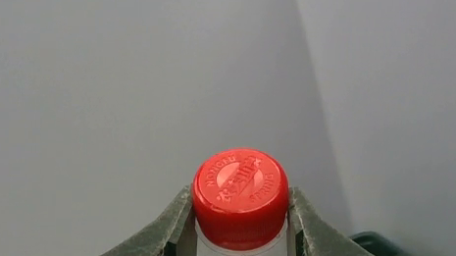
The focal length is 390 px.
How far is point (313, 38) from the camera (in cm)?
66.3
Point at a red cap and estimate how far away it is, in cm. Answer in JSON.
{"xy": [240, 194], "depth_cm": 11.7}
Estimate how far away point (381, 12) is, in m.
0.498
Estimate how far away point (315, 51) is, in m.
0.671
